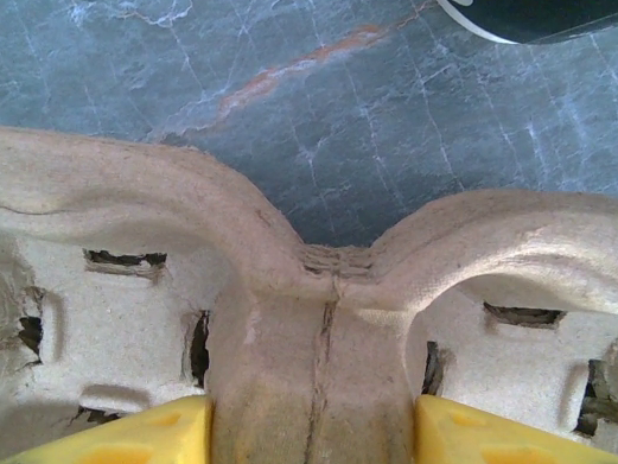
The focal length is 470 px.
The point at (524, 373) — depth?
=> 12.0 centimetres
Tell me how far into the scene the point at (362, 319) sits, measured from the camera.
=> 8.0 centimetres
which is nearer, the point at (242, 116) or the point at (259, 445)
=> The point at (259, 445)
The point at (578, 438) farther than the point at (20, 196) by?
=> 4.4 centimetres
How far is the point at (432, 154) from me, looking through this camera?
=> 14.1 centimetres
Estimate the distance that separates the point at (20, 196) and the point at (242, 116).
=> 7.2 centimetres
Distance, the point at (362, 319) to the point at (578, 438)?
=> 9.0 centimetres
